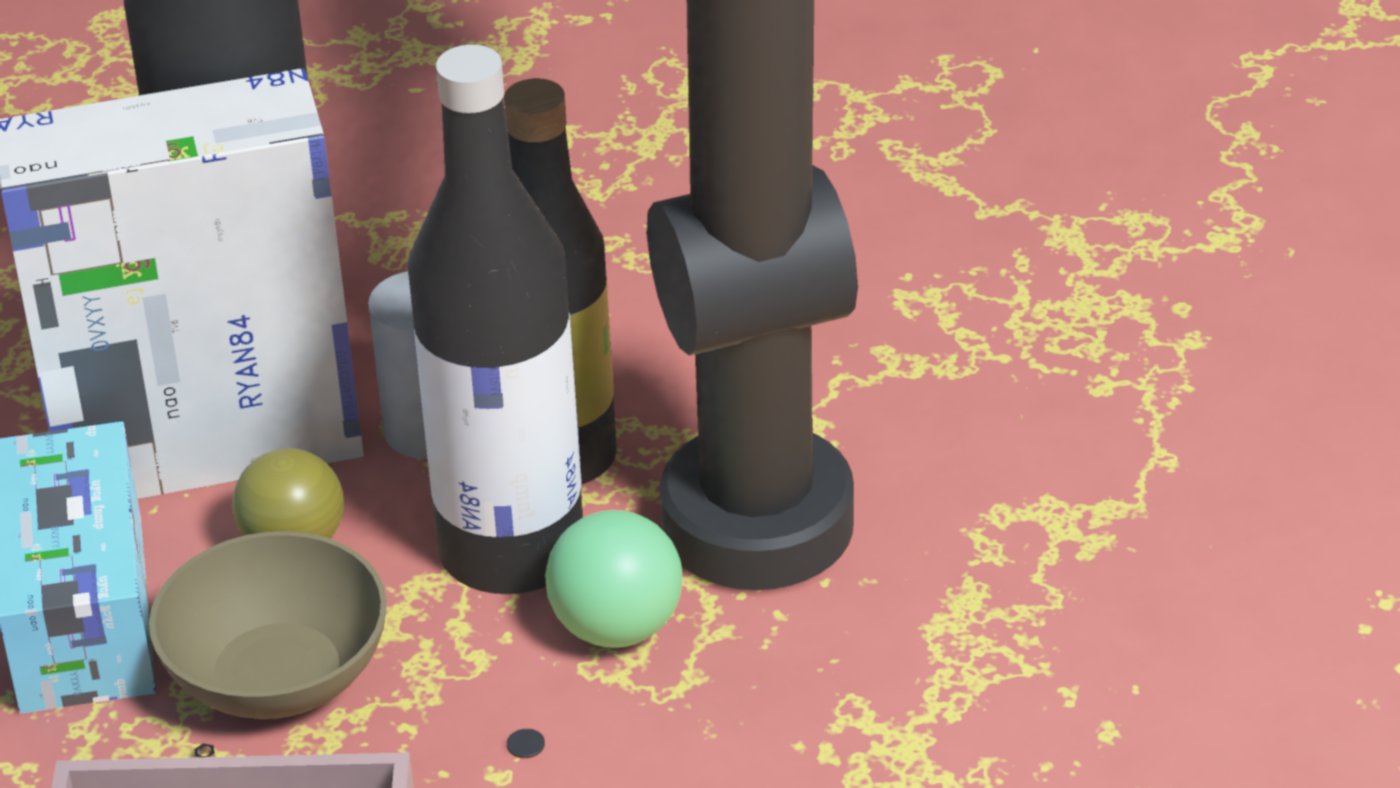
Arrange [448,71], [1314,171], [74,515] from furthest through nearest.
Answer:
[1314,171] → [74,515] → [448,71]

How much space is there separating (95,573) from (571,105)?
1.719ft

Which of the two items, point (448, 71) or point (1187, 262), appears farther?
point (1187, 262)

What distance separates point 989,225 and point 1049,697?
377mm

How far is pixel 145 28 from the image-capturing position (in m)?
1.744

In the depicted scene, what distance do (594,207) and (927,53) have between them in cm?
24.8

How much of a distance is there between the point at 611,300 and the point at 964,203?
218mm

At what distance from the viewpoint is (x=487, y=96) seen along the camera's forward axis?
159.1 cm

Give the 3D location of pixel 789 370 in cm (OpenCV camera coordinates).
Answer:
(4.4, -1.1, 169.3)

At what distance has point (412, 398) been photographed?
1815mm

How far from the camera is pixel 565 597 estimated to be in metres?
1.695

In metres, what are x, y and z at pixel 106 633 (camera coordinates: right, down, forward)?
(-0.288, 0.116, 1.682)

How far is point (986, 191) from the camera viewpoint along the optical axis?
2.006 meters

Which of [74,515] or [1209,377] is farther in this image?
[1209,377]

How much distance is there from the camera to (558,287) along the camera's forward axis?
5.449 feet

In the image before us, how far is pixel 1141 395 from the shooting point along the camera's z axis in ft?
6.115

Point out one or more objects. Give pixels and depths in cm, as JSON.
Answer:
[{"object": "bowl", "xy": [269, 623], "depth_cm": 174.2}, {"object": "box", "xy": [73, 569], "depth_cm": 168.5}]

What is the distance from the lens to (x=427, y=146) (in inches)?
80.92
